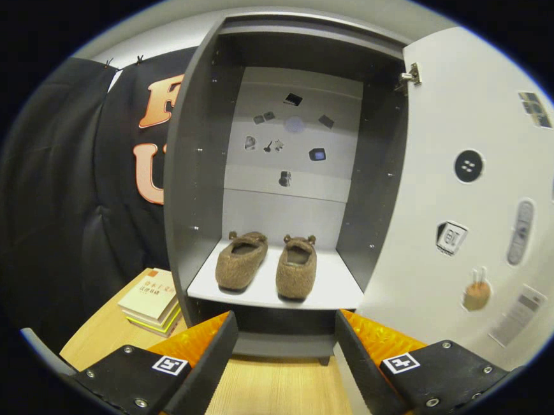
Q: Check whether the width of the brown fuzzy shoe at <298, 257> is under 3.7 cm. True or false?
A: false
